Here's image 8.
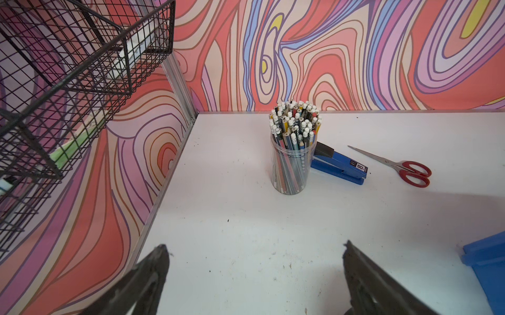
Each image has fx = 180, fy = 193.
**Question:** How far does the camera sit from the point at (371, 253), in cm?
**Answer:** about 32.6cm

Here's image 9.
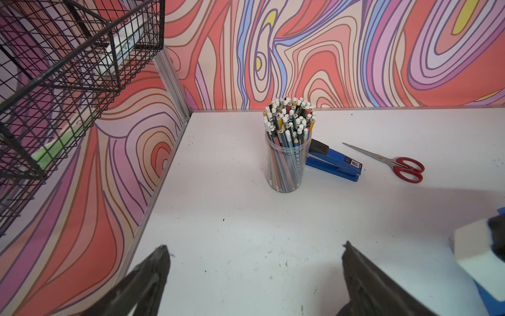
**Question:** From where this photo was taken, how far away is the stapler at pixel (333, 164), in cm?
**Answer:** about 40.6cm

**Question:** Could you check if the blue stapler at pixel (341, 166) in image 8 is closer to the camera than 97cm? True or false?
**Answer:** true

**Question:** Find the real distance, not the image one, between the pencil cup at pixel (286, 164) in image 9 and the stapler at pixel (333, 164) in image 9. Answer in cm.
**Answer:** about 14.2cm

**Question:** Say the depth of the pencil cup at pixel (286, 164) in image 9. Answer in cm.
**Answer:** about 33.1cm

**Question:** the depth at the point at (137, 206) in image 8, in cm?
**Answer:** about 40.8cm

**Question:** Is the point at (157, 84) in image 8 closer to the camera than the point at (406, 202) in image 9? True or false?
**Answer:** false

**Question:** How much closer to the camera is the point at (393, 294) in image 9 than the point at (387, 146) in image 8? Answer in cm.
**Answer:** 40.7cm

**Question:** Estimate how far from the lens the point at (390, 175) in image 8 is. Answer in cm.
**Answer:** about 41.9cm

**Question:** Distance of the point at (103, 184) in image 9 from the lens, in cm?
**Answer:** about 34.1cm

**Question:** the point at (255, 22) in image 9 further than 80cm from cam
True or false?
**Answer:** false

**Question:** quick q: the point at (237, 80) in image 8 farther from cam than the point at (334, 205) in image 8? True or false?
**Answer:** true

